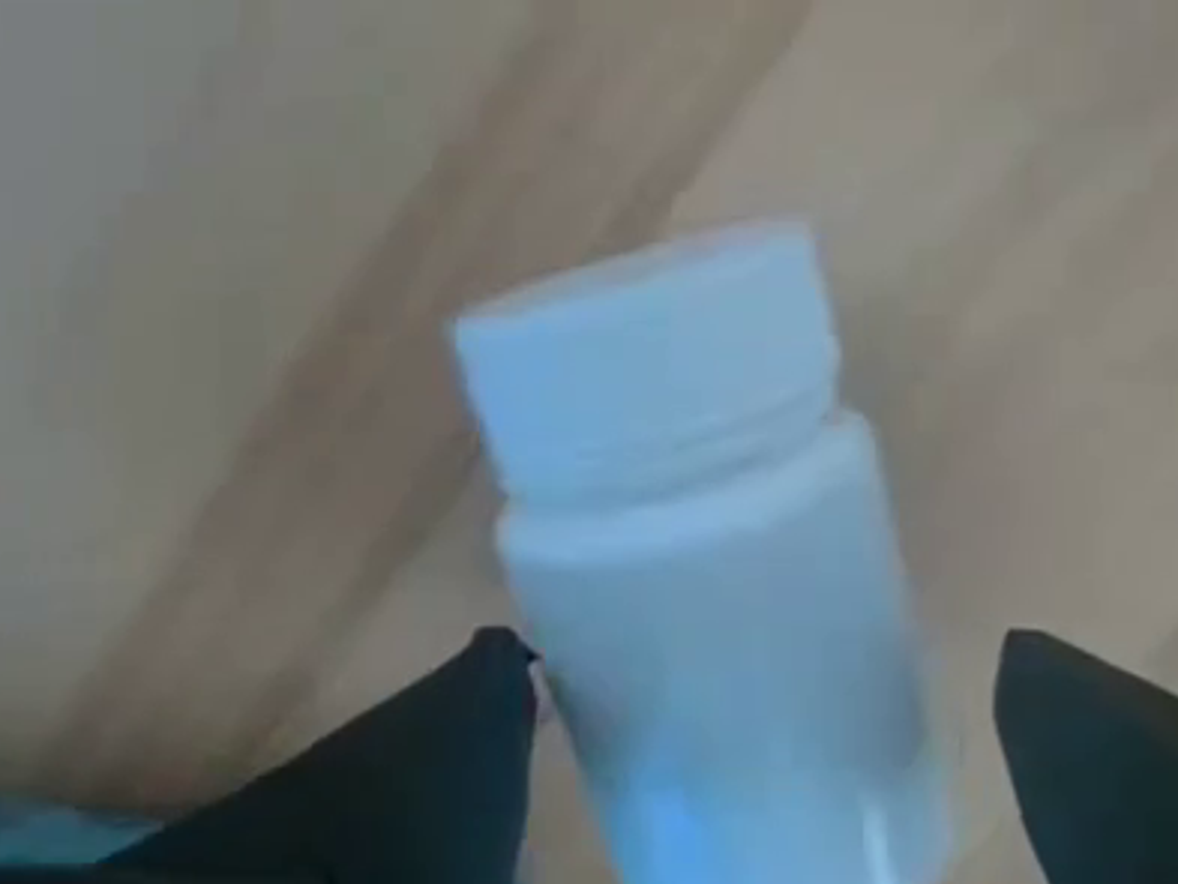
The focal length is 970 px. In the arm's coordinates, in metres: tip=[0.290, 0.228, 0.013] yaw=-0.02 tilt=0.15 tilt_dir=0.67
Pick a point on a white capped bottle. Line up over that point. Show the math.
White capped bottle: at (717, 648)
Where the gripper would land: (764, 705)
Offset right in the picture ≈ -0.008 m
Offset up in the picture ≈ 0.014 m
Picture right, in the arm's axes = (cos(yaw), sin(yaw)) = (cos(-0.02), sin(-0.02)) = (1.000, -0.020)
Picture up, in the arm's axes = (-sin(yaw), cos(yaw)) = (0.020, 1.000)
Move = offset right · picture right + offset up · picture up = -0.008 · (1.000, -0.020) + 0.014 · (0.020, 1.000) = (-0.008, 0.014) m
Goal = tip + move = (0.290, 0.228) + (-0.008, 0.014) = (0.282, 0.242) m
Length of the move = √((-0.008)² + 0.014²) = 0.016 m
Lined up before moving (within 0.02 m)? 0.016 < 0.02, so yes
